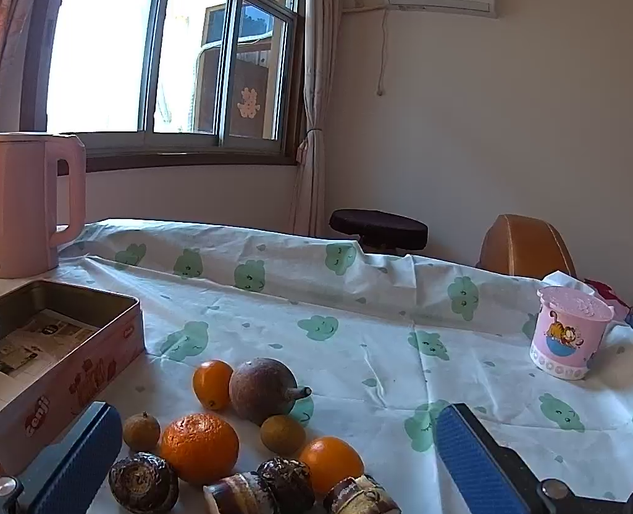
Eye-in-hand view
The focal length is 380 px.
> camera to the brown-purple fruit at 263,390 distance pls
approx. 23.6 cm
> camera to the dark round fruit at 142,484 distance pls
approx. 15.6 cm
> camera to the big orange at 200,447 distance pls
approx. 18.1 cm
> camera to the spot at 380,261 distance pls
approx. 51.7 cm
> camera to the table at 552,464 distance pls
approx. 22.4 cm
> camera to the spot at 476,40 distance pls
approx. 211.0 cm
